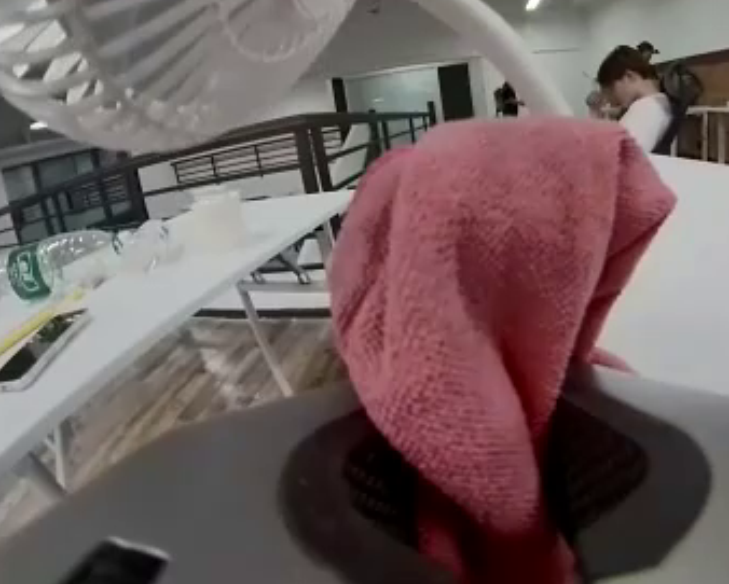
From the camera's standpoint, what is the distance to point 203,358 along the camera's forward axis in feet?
5.550

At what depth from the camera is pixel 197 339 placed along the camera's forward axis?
1.870 metres

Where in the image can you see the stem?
[464,26]

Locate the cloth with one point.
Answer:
(486, 285)

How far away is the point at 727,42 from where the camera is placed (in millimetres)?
1131

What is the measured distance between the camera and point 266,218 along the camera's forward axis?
26.97 inches

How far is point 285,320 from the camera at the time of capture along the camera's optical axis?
181.6cm

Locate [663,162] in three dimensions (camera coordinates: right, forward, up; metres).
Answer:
(0.600, 0.436, 0.236)

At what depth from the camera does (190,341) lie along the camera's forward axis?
1861 millimetres

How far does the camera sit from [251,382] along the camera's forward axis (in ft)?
4.761

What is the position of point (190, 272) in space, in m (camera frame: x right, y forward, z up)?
(-0.241, 0.464, 0.017)

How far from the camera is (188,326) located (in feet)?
6.646
